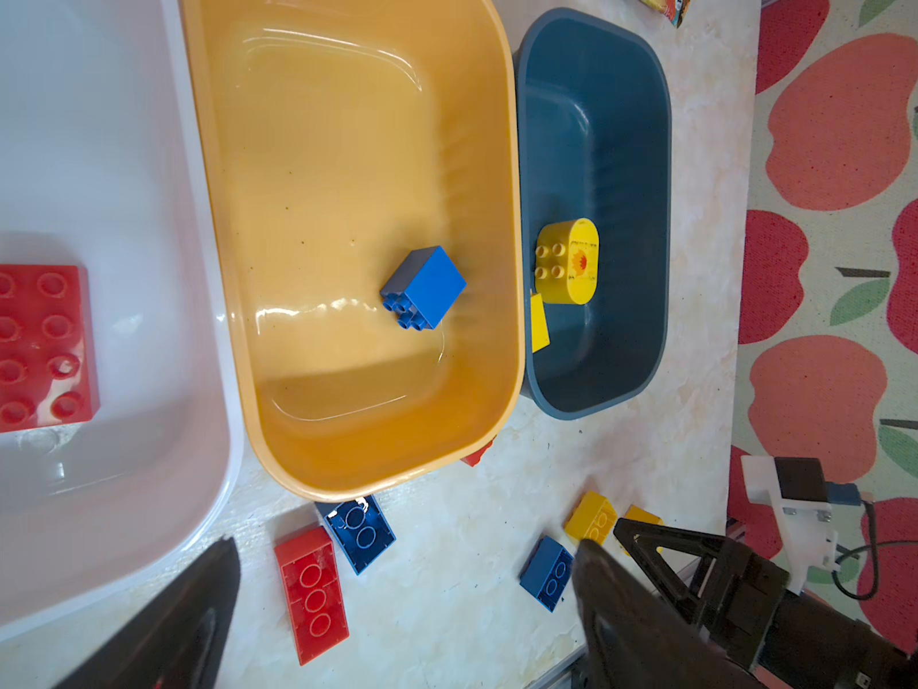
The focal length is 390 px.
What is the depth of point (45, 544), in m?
0.16
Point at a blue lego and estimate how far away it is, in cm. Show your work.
Pixel: (426, 283)
Opposite edges: (397, 268), (449, 309)
Apparent span = √((449 − 397)² + (309 − 268)²) = 66 px
Physical span ≈ 4.2 cm
Distance from the camera = focal length × physical span ÷ apparent span = 390 × 4.2 ÷ 66 = 24.8 cm
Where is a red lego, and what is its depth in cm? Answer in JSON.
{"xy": [32, 300], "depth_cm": 15.8}
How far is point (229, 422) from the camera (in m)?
0.16
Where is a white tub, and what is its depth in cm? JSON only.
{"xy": [32, 156], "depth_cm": 16.8}
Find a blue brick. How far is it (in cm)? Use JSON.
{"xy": [545, 577], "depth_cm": 33.8}
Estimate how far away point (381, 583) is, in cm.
28.1
